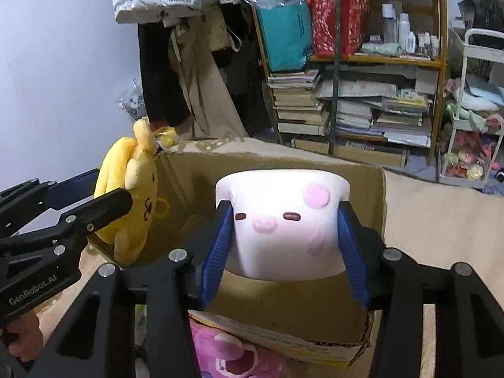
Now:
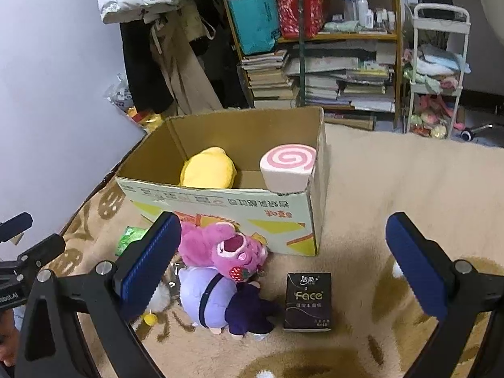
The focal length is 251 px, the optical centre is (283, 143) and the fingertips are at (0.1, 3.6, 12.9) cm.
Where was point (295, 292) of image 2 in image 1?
out of view
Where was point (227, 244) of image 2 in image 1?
[231, 365]
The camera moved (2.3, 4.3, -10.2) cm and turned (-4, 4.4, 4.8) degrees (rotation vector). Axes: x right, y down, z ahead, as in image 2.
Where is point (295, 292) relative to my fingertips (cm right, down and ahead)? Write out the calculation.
Same point in image 1: out of view, so can't triangulate
Depth ~ 22.3 cm
Right of the camera ~ 1.2 cm
Down from the camera ~ 15.3 cm
From the fingertips = (right, down, depth) - fingertips = (1.2, 15.3, 22.3) - (0.1, 3.6, 12.9) = (1.1, 11.7, 9.4) cm
Would the fingertips close on that exact spot? no
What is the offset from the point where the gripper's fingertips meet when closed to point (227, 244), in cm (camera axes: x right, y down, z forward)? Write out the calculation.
Same point in image 1: (231, 365)
Lens distortion: too large to triangulate
Depth ~ 23.1 cm
Right of the camera ~ -5.6 cm
Down from the camera ~ 10.1 cm
From the fingertips = (right, down, depth) - fingertips = (-5.6, 10.1, 23.1) - (0.1, 3.6, 12.9) = (-5.7, 6.5, 10.2) cm
Would the fingertips close on that exact spot? no
